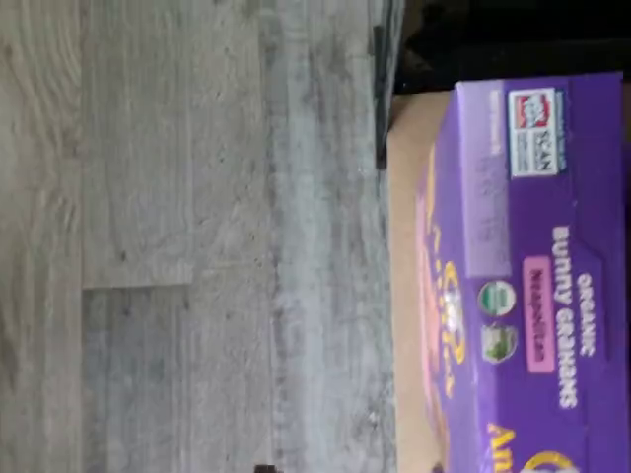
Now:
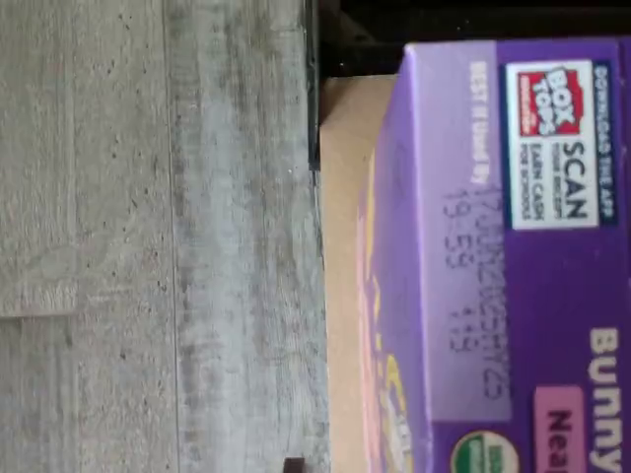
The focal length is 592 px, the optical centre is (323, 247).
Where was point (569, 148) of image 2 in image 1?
[542, 134]
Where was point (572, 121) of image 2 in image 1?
[543, 120]
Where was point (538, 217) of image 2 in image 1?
[526, 170]
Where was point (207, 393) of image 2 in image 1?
[293, 348]
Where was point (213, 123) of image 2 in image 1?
[298, 133]
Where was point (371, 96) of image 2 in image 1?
[427, 109]
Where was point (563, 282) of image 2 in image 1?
[538, 204]
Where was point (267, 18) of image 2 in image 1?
[343, 47]
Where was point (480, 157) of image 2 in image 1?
[494, 140]
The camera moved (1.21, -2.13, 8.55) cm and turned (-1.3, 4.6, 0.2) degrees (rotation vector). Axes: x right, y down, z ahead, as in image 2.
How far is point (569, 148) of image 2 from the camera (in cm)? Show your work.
Same point in image 1: (542, 134)
Lens distortion: small
Without the rotation = (542, 134) rotated by (1.3, -4.6, -0.2) degrees = (490, 122)
Shift in x = 490 - 569 = -79 px
Pixels from centre = 490 - 323 = 167 px
Depth = (focal length * move right - pixels from centre * move ahead) / shift = (592 * 1.21 - 167 * 8.55) / (-79) = (716.32 - 1427.85) / (-79) = -711.53 / (-79) = 9.0 cm
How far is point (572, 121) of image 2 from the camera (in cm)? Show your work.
Same point in image 1: (543, 120)
Lens distortion: small
Without the rotation = (543, 120) rotated by (1.3, -4.6, -0.2) degrees = (491, 109)
Shift in x = 491 - 572 = -81 px
Pixels from centre = 491 - 323 = 168 px
Depth = (focal length * move right - pixels from centre * move ahead) / shift = (592 * 1.21 - 168 * 8.55) / (-81) = (716.32 - 1436.4) / (-81) = -720.08 / (-81) = 8.9 cm
